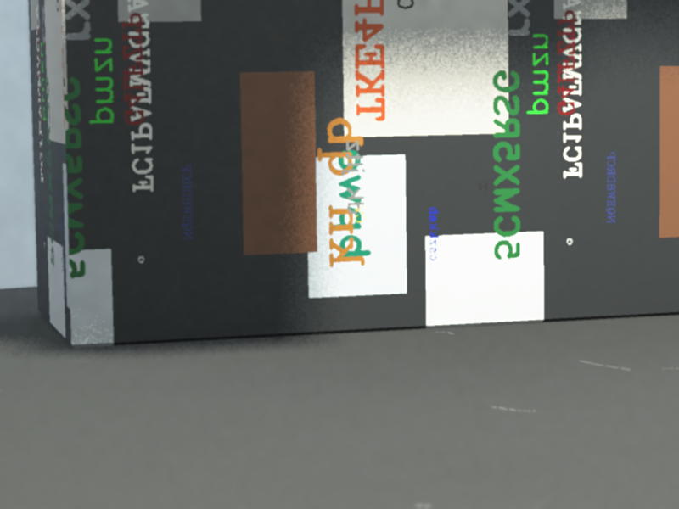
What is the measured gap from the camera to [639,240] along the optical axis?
0.411 metres

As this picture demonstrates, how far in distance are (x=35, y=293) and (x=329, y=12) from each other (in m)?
0.135

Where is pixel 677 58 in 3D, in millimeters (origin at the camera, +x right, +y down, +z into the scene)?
(76, -44, 410)

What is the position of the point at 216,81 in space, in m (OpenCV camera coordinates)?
(-0.026, -0.036, 0.382)

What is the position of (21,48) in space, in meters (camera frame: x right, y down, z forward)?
(-0.507, -0.328, 2.912)

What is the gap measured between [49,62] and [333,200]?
0.069m

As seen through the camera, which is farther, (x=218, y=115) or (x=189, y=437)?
(x=218, y=115)

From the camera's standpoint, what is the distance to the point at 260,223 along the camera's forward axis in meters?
0.387

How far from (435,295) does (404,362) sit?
1.89 inches

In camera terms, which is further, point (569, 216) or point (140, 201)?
point (569, 216)

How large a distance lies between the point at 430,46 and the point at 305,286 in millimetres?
58

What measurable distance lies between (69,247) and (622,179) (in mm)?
124

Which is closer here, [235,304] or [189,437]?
[189,437]

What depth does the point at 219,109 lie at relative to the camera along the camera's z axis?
1.255 feet

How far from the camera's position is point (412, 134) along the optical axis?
0.394m

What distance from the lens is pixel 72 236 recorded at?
377 millimetres

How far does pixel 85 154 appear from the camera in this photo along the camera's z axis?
37.6 centimetres

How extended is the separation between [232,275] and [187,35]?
0.051 metres

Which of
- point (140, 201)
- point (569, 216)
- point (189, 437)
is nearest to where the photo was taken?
point (189, 437)

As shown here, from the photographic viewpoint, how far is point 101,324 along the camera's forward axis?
1.246 ft

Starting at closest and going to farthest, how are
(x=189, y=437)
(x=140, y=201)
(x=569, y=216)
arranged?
(x=189, y=437)
(x=140, y=201)
(x=569, y=216)

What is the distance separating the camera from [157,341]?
0.384 metres

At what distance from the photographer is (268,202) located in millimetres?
387
